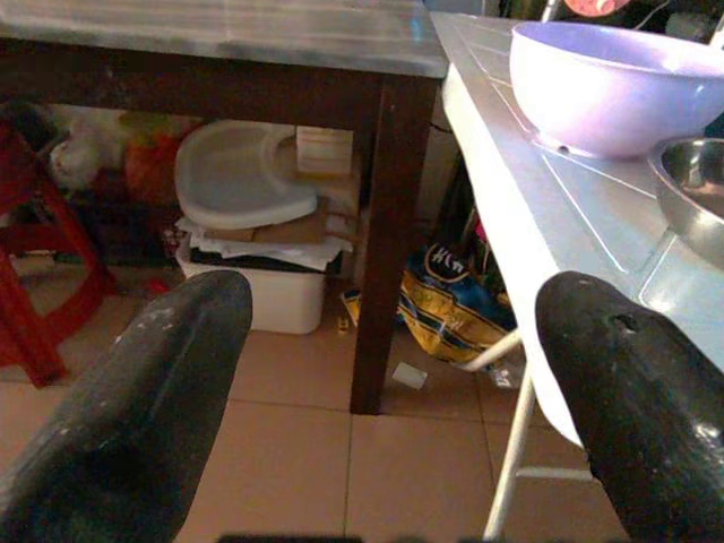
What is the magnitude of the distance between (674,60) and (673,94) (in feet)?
0.365

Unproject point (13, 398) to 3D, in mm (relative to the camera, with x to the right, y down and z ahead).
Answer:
(-690, 248, 897)

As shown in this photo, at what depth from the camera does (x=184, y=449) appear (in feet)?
0.223

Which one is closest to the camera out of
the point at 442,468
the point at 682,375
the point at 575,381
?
the point at 682,375

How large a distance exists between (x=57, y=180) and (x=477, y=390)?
3.398 ft

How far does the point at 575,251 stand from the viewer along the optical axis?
21.4 centimetres

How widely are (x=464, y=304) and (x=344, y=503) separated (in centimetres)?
41.9

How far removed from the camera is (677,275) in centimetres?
20.5

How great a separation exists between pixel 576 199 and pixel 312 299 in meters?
0.769

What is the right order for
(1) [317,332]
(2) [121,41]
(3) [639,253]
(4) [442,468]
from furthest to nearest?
(1) [317,332] → (4) [442,468] → (2) [121,41] → (3) [639,253]

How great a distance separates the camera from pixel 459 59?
0.477m

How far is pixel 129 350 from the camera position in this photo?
2.58 inches

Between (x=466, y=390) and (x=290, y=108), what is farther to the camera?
(x=466, y=390)

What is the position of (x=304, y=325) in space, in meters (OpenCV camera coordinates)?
(-0.135, 0.119, 1.035)

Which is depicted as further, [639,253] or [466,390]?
[466,390]

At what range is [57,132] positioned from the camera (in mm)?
1007

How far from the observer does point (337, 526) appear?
2.512 feet

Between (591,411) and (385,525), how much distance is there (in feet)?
2.639

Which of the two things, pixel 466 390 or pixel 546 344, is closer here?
pixel 546 344

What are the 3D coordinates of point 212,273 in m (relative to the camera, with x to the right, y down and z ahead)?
(-0.030, 0.000, 0.091)

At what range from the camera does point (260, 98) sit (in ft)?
1.694

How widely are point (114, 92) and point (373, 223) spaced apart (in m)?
0.342

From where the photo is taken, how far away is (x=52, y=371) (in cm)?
91.6
